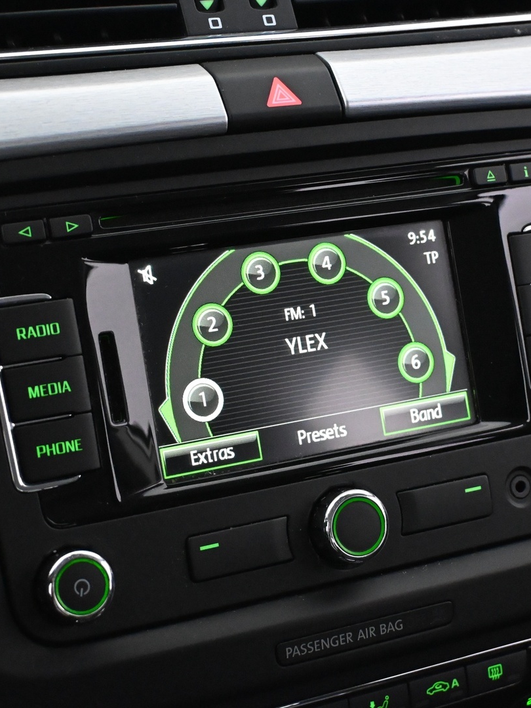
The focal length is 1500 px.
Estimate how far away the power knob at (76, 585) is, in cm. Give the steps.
Edge pixels: (79, 550), (79, 621)
Physical size ~ 2.1 cm
Size in pixels = 621 - 550 = 71 px
Depth = focal length * physical size / size in pixels = 1500 * 2.1 / 71 = 44.4 cm
